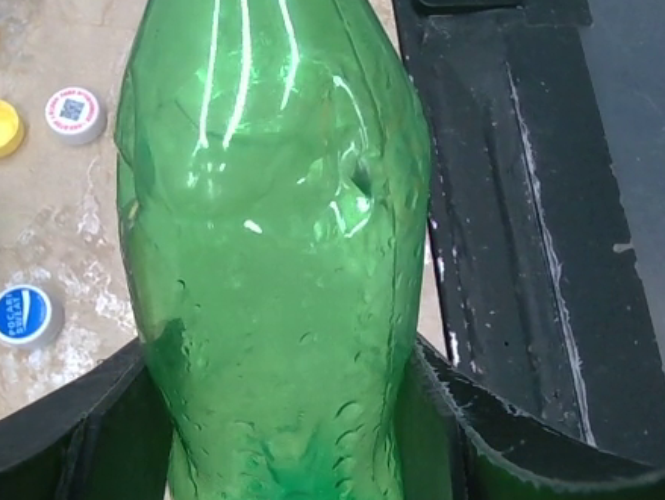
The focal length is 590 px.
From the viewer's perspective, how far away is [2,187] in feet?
1.007

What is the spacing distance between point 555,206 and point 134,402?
0.283 metres

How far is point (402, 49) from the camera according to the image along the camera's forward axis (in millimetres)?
357

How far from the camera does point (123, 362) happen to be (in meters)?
0.115

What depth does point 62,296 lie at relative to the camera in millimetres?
295

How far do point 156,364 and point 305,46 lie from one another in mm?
59

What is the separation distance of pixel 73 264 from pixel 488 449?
0.896ft

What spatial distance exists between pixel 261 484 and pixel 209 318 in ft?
0.110

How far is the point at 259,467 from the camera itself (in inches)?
4.02

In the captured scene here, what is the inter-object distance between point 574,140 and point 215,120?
309 millimetres

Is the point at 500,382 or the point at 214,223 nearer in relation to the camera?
the point at 214,223

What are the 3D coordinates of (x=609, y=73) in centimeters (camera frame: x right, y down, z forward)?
(16.9, -10.8, 36.2)

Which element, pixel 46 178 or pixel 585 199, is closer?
pixel 46 178

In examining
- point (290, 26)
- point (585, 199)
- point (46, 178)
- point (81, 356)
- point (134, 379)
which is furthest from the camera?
point (585, 199)

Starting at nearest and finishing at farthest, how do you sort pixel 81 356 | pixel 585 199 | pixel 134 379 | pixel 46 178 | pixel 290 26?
pixel 290 26
pixel 134 379
pixel 81 356
pixel 46 178
pixel 585 199

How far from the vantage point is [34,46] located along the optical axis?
1.090 ft

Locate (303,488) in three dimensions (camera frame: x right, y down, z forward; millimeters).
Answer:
(-5, 42, 105)

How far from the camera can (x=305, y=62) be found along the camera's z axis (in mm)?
85

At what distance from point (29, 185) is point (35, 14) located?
4.30 inches

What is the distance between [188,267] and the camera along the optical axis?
8.9 cm

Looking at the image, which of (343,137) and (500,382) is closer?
(343,137)

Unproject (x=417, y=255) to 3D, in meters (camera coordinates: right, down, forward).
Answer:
(0.015, 0.001, 0.103)

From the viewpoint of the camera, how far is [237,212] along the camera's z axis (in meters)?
0.085
